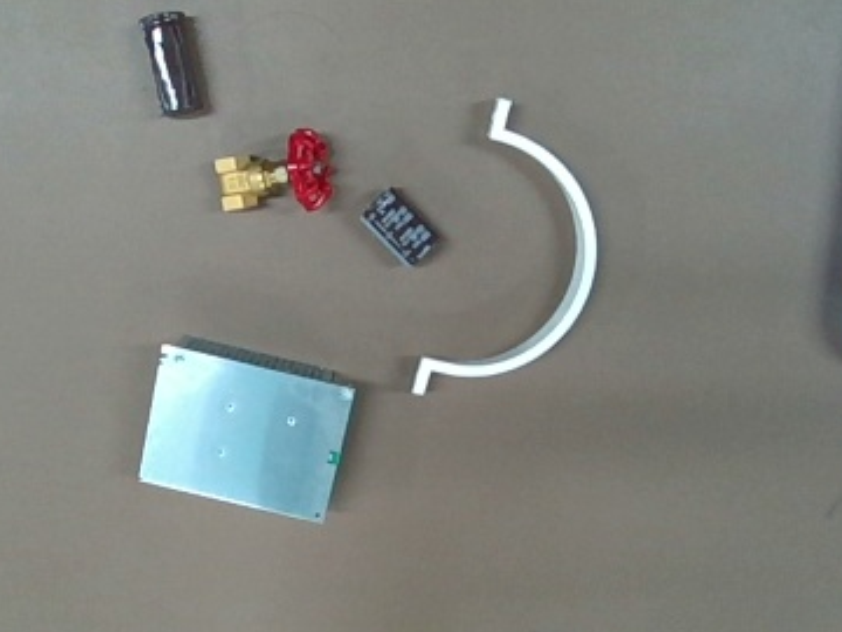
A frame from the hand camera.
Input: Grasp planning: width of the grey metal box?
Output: 12.8 centimetres
